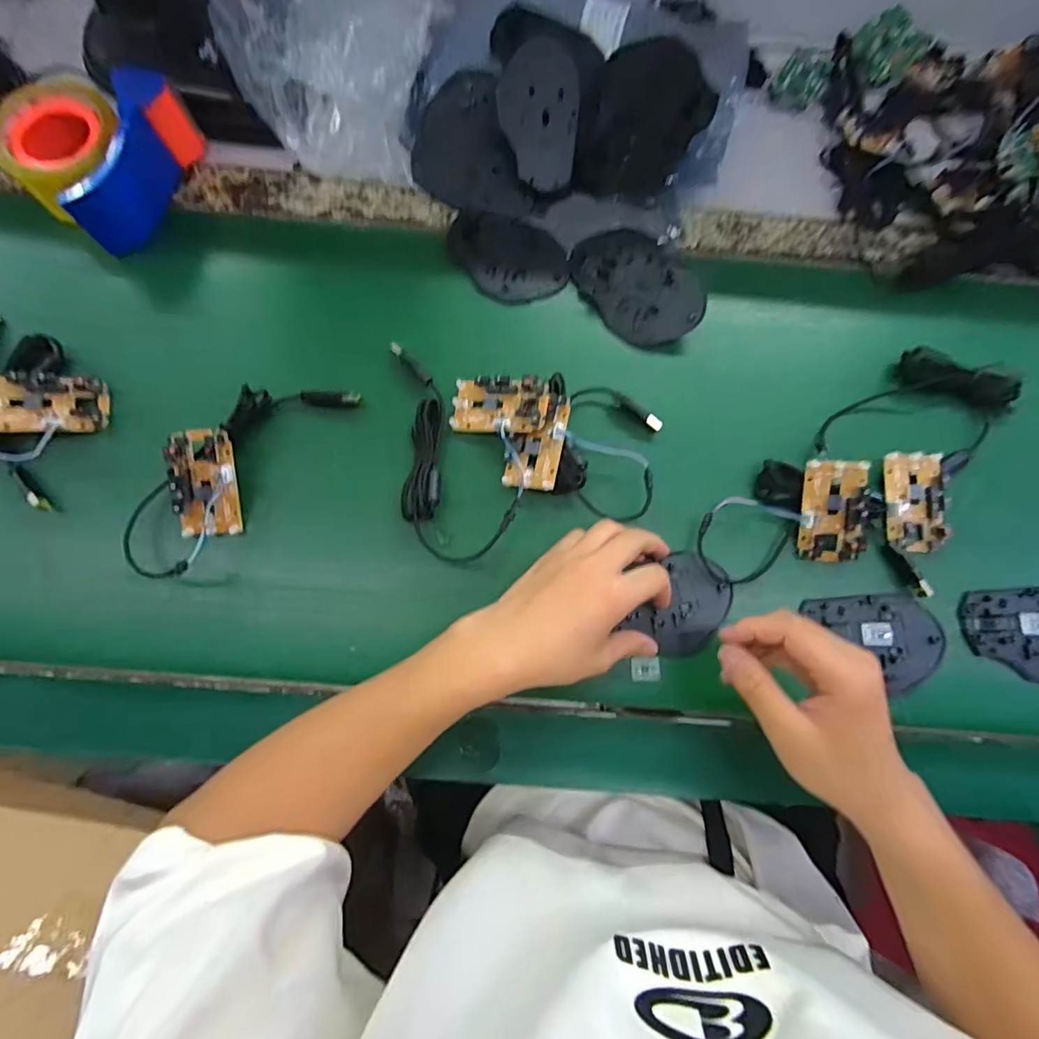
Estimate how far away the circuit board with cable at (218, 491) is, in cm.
40.2
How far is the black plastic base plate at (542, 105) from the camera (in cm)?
44.9
